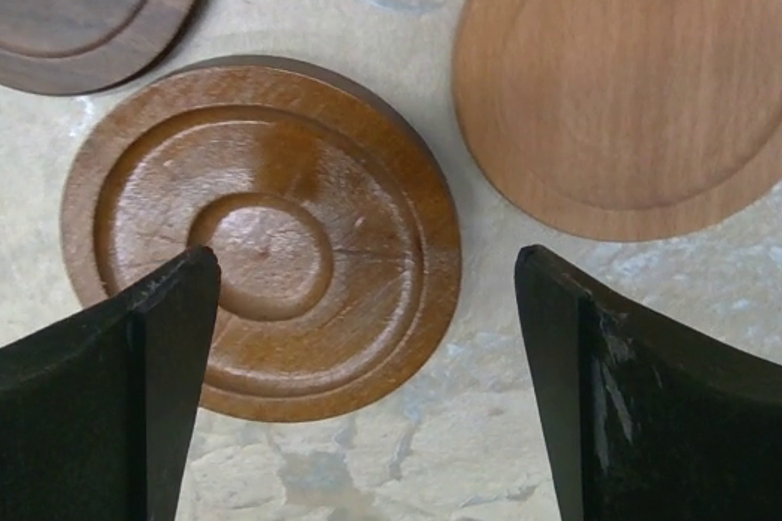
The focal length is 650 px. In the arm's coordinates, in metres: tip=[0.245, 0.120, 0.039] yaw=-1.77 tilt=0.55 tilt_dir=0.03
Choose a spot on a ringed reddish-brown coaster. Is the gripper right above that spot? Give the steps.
Ringed reddish-brown coaster: at (657, 23)
Spot straight below the gripper: (378, 220)
Offset right in the image ≈ 0.064 m
Offset up in the image ≈ 0.051 m
Image right, in the arm's axes = (cos(yaw), sin(yaw)) = (cos(-1.77), sin(-1.77)) = (-0.198, -0.980)
Image up, in the arm's axes = (-sin(yaw), cos(yaw)) = (0.980, -0.198)
Move = offset right × image right + offset up × image up = 0.064 × (-0.198, -0.980) + 0.051 × (0.980, -0.198) = (0.037, -0.073) m
Goal = tip + move = (0.245, 0.120) + (0.037, -0.073) = (0.282, 0.047) m
Length of the move = √(0.037² + (-0.073)²) = 0.082 m
Lined up (within 0.02 m)? 0.082 ≥ 0.02, so no
